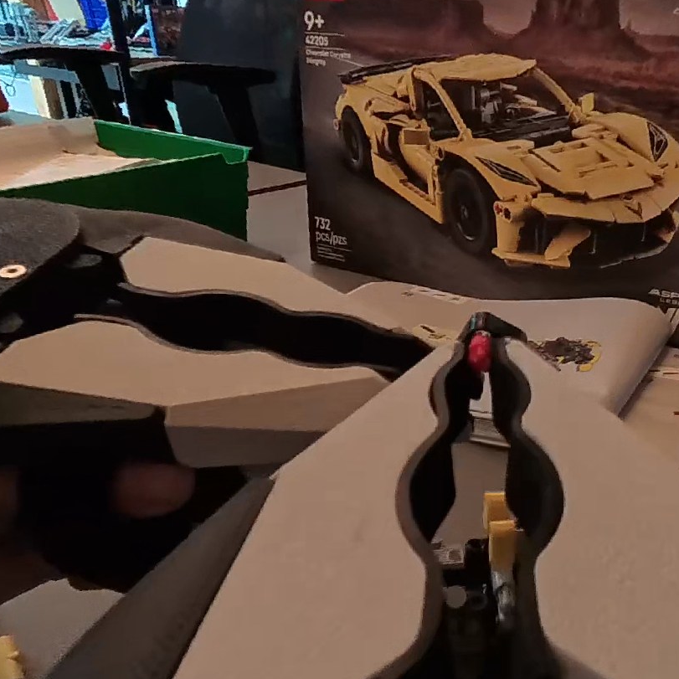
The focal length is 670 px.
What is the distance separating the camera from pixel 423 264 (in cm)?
59.5

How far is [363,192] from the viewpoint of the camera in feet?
2.004

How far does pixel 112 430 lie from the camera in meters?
0.146

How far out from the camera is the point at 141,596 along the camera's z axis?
8.2 centimetres

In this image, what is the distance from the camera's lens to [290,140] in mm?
1380
